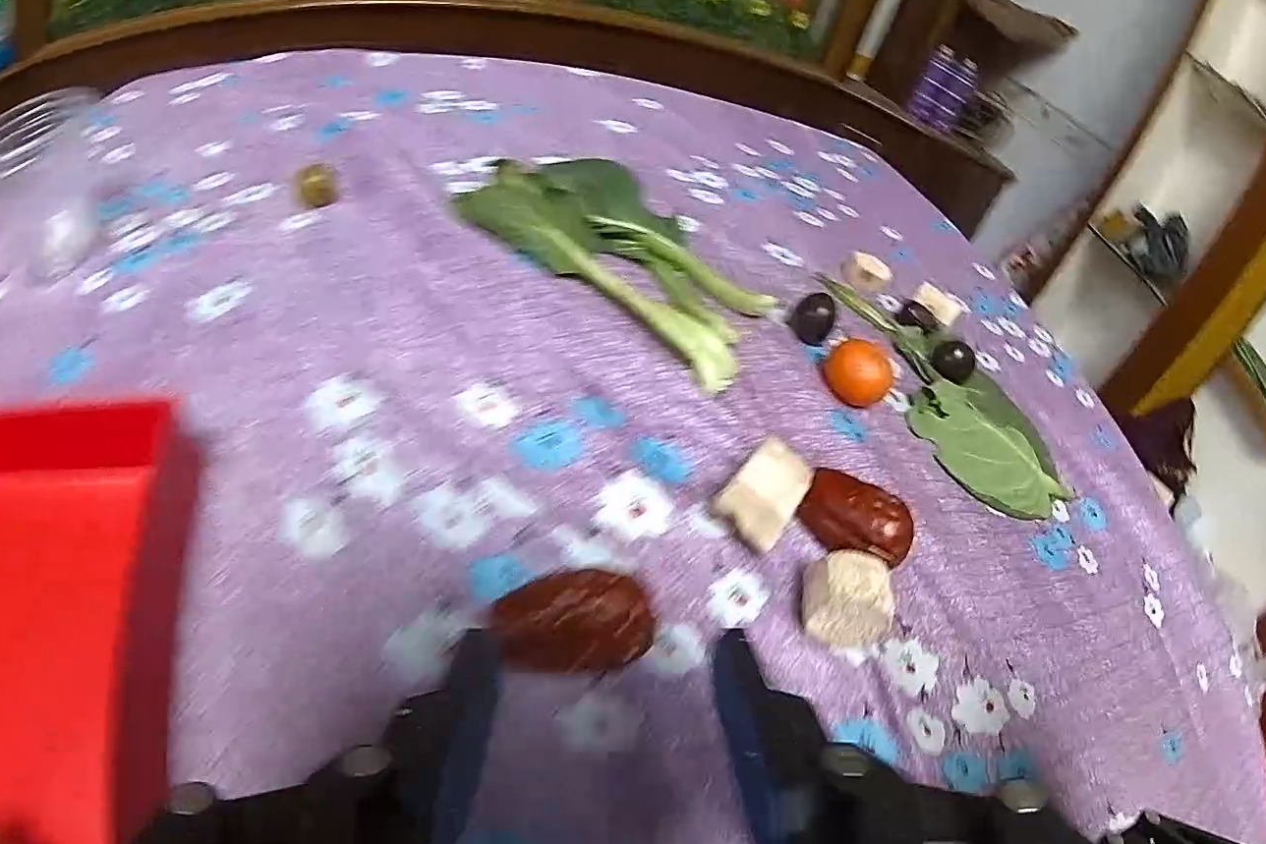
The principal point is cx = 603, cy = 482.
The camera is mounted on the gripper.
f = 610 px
Operator: Determine the vector, in centimeters, from the camera's origin to the pale chunk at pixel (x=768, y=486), with components along x forward, y right, z up.
Robot: 18.7, 5.2, 0.0
Operator: Give the green leaf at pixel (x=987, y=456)'s coordinates in the camera frame, in centimeters, with axes x forward, y right, z up.
Robot: 27.3, 20.1, 1.6
Operator: Taking the camera as the origin, where is the wrinkled brown date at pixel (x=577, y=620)? Express it as x, y, z in centimeters along x forward, y right, z up.
Robot: 14.1, -0.7, -3.2
